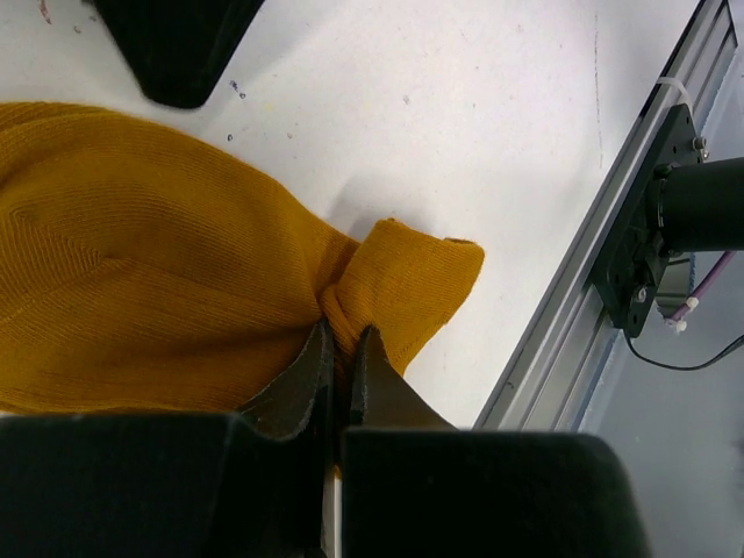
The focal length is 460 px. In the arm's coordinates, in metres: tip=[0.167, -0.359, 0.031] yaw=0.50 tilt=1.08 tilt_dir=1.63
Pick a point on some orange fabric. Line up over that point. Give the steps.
Orange fabric: pixel (169, 278)
Spot straight below the gripper: (314, 331)
Offset right in the image ≈ -0.055 m
Offset up in the image ≈ 0.016 m
Image right, in the arm's axes = (cos(yaw), sin(yaw)) = (cos(0.50), sin(0.50)) = (0.878, 0.479)
Image up, in the arm's axes = (-sin(yaw), cos(yaw)) = (-0.479, 0.878)
Move = offset right × image right + offset up × image up = -0.055 × (0.878, 0.479) + 0.016 × (-0.479, 0.878) = (-0.056, -0.012) m
Target = tip + move = (0.167, -0.359) + (-0.056, -0.012) = (0.111, -0.371) m
Length of the move = √((-0.056)² + (-0.012)²) = 0.057 m
Lined up to begin with (within 0.02 m)? 0.057 ≥ 0.02, so no
